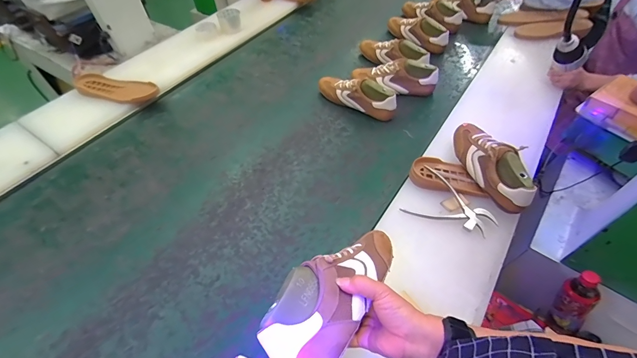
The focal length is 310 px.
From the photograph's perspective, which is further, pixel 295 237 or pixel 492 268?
pixel 295 237

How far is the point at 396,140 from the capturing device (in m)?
0.93

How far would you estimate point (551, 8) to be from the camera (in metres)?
1.21

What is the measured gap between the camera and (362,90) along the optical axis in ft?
3.09

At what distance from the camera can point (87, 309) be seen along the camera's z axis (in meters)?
0.64

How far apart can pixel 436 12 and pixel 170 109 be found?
111.5 centimetres

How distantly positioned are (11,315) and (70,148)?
18.38 inches

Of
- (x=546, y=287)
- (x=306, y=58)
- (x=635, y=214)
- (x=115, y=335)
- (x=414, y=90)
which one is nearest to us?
(x=635, y=214)

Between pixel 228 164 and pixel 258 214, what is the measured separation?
197mm

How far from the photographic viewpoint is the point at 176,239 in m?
0.74

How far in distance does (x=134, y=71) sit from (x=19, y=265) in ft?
2.46

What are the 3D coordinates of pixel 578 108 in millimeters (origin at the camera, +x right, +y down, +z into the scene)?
(694, -188, 834)

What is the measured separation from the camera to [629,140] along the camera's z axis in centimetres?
77.1

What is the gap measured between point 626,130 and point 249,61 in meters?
1.17

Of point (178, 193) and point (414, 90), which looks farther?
point (414, 90)

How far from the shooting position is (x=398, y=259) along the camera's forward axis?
2.062 ft

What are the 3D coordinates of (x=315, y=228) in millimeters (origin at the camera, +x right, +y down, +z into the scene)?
(-7, 116, 733)

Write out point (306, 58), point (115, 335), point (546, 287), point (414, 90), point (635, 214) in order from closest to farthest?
point (635, 214), point (115, 335), point (546, 287), point (414, 90), point (306, 58)

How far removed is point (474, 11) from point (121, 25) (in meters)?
1.42

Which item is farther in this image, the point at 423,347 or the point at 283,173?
the point at 283,173

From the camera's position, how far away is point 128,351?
580mm

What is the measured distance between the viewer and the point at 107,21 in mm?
1105

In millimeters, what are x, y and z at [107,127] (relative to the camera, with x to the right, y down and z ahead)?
(-647, -160, 958)
